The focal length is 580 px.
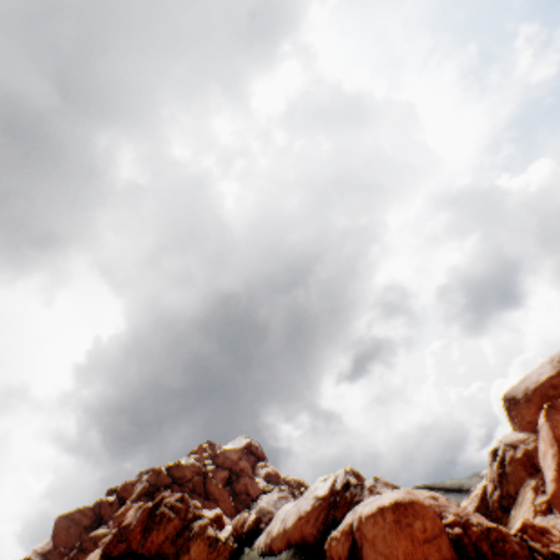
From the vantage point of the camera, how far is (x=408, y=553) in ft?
98.6

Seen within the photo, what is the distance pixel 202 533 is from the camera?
45125 mm

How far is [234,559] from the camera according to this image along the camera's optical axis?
4363 cm

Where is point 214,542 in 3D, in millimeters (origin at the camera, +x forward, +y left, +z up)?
(44577, 4963, -18399)

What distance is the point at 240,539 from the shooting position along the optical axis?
46.3m

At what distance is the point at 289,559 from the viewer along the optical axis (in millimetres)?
37476

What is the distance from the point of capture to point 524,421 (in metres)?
72.4

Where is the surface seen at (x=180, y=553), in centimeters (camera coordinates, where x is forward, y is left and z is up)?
(4499, 752, -1939)

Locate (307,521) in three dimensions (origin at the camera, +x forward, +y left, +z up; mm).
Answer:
(36763, -1394, -13801)

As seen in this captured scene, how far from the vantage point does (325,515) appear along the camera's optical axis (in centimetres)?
3669

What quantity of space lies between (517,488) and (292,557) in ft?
131

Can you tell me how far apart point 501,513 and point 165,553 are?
4046cm

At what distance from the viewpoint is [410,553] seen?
3003 cm

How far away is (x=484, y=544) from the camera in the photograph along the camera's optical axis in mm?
30512

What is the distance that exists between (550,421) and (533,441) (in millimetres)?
13335
